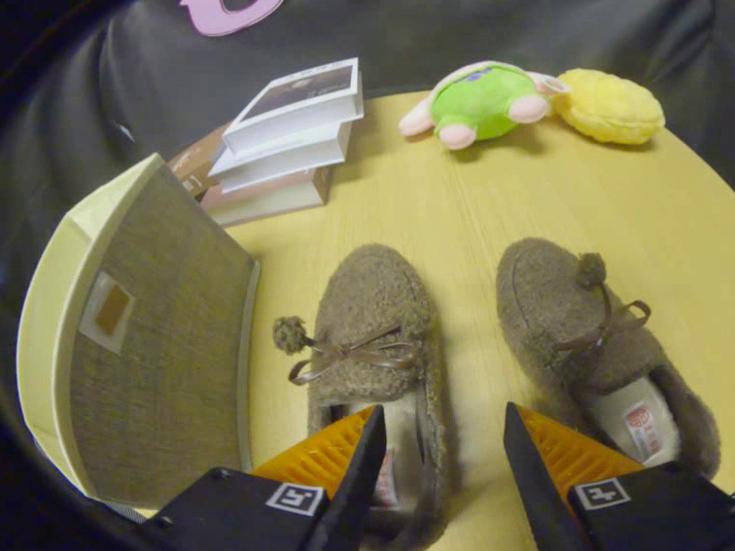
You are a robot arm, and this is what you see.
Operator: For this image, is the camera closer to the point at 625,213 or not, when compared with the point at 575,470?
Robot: No.
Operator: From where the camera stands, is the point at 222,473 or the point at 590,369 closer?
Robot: point at 222,473
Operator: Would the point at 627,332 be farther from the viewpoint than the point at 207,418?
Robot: No.
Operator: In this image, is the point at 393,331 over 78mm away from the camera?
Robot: Yes.
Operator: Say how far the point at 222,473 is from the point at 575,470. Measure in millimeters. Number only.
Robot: 111
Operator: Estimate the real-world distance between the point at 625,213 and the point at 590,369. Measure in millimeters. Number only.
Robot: 252
